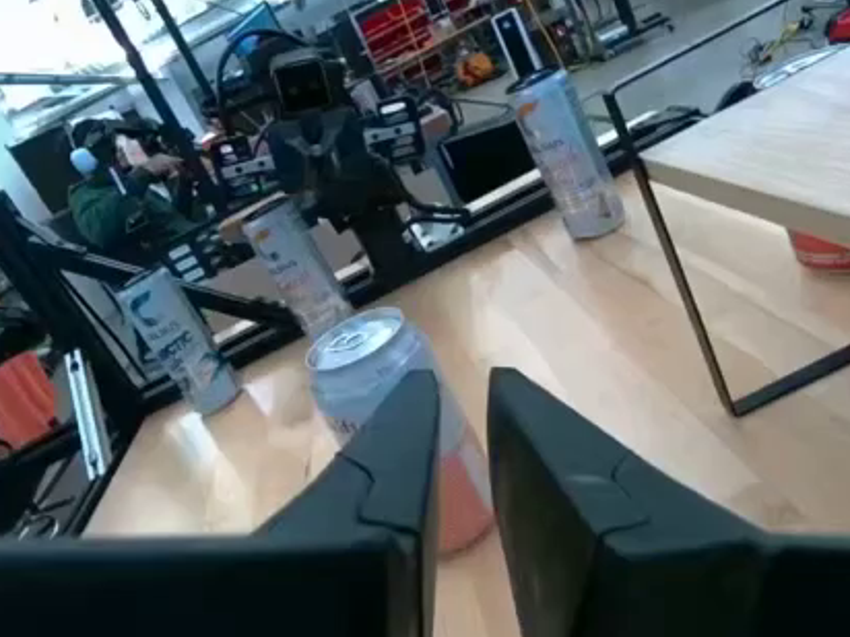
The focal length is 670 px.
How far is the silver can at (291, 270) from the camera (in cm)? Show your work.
Physical size: about 5.3 cm
Edges: (274, 281), (321, 254)
Apparent size = sqrt((321 - 274)^2 + (281 - 254)^2) = 54 px
Distance = focal length * physical size / apparent size = 670 * 5.3 / 54 = 65.8 cm
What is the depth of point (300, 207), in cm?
67.4
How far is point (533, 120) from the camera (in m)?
0.598
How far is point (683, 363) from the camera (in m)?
0.392
